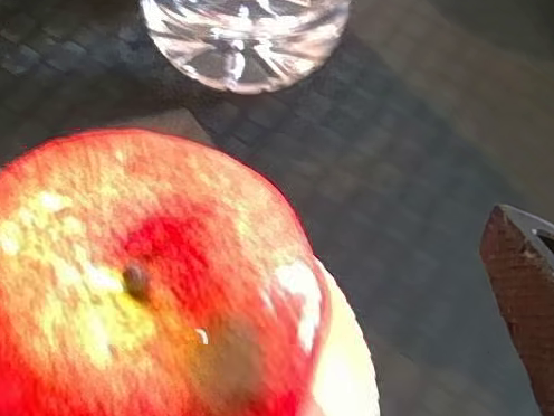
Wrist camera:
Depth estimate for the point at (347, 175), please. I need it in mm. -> 224 mm
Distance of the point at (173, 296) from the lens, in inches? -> 4.6 in
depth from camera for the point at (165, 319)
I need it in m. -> 0.116 m
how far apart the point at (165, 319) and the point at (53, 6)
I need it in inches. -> 6.5 in
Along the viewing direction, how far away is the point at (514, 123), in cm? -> 24.5 cm
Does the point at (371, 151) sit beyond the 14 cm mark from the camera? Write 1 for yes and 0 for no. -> 1
